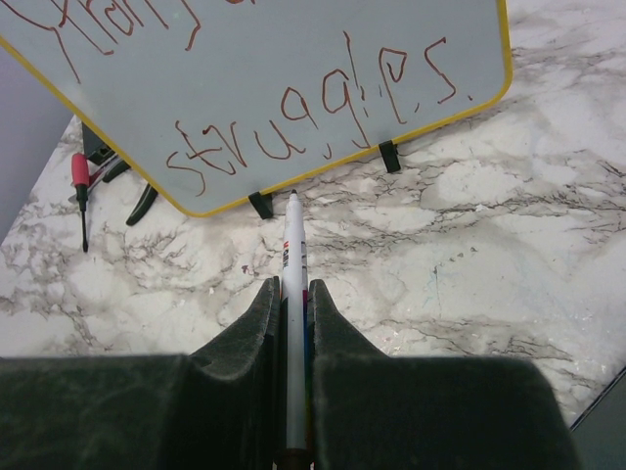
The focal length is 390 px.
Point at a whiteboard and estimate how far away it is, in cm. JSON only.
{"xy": [229, 100], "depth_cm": 32.5}
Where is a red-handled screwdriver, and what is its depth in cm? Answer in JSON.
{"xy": [79, 161], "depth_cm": 57.4}
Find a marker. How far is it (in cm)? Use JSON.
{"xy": [294, 455], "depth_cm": 8.6}
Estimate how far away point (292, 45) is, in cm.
29.1
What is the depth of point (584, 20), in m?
0.345
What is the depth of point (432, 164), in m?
0.356
